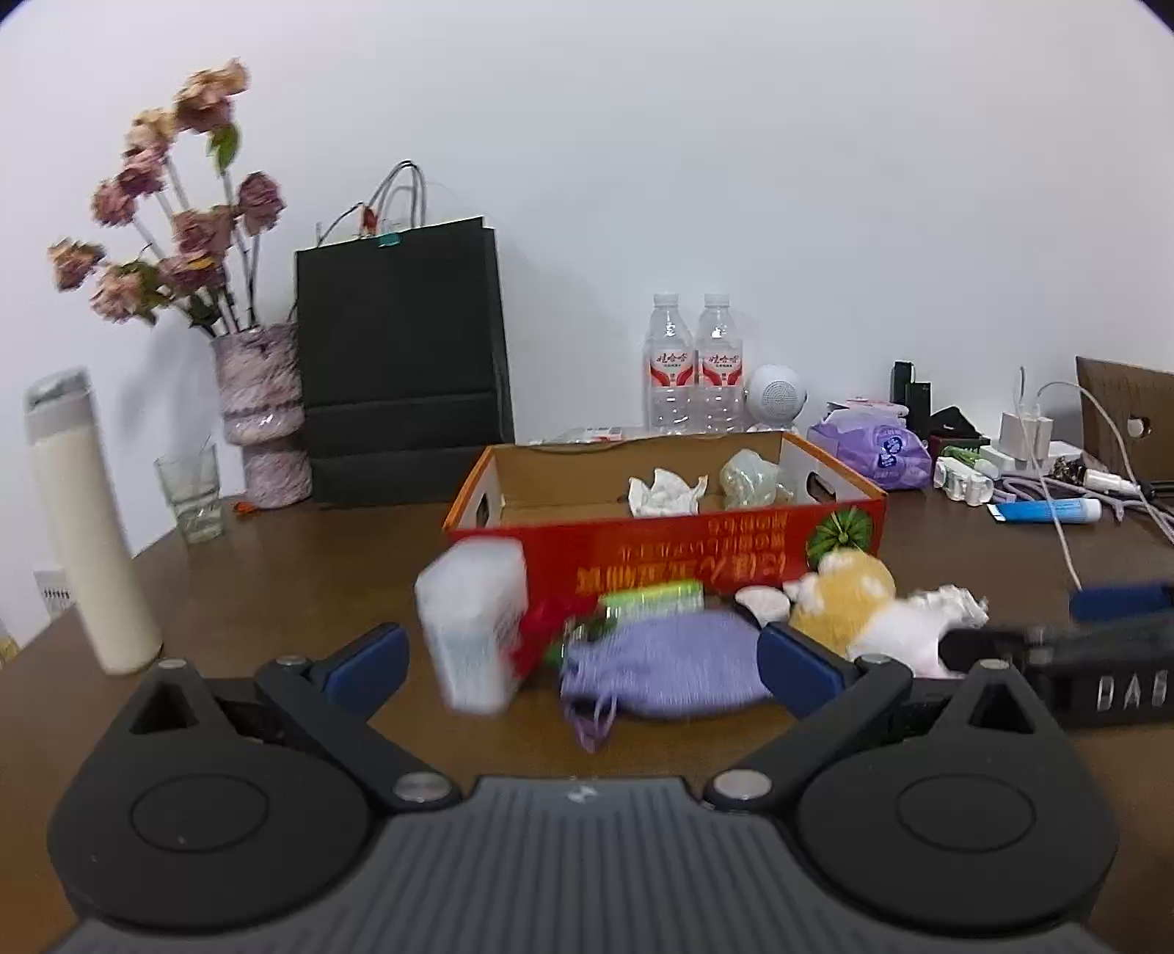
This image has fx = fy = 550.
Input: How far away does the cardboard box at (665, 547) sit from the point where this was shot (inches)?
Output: About 14.6 in
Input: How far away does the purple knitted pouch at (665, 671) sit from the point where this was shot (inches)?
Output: About 10.4 in
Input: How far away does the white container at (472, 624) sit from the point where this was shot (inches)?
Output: About 10.3 in
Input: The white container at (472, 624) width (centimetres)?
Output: About 5.0 cm
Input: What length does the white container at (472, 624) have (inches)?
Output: About 3.9 in
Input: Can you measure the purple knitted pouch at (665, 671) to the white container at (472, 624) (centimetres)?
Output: About 9.9 cm
